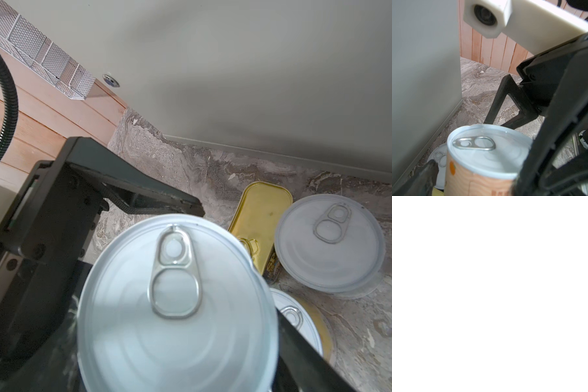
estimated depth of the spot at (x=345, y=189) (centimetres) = 25.3
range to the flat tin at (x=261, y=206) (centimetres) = 25.0
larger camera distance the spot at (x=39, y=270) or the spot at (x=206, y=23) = spot at (x=206, y=23)
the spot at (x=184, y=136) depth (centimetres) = 40.1
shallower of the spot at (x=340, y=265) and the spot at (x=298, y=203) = spot at (x=340, y=265)
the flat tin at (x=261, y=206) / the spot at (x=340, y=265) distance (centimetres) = 8.8
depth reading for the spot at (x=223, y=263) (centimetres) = 8.7
